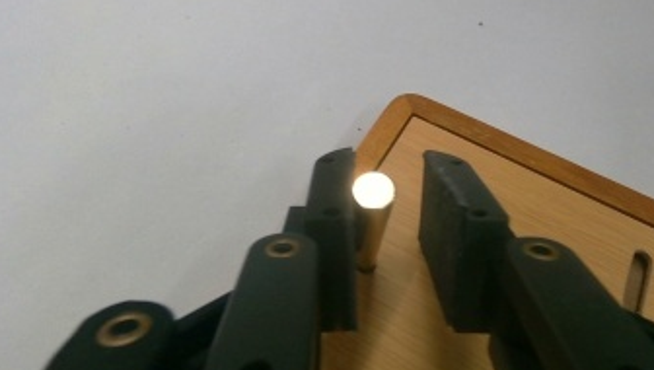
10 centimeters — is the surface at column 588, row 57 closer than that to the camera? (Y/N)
N
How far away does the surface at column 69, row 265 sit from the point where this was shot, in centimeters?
13.6 centimeters
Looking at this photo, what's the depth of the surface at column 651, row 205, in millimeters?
117 millimeters
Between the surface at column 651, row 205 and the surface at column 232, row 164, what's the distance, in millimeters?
135 millimeters
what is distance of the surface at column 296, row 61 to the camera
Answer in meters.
0.181 meters
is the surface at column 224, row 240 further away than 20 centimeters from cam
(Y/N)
N
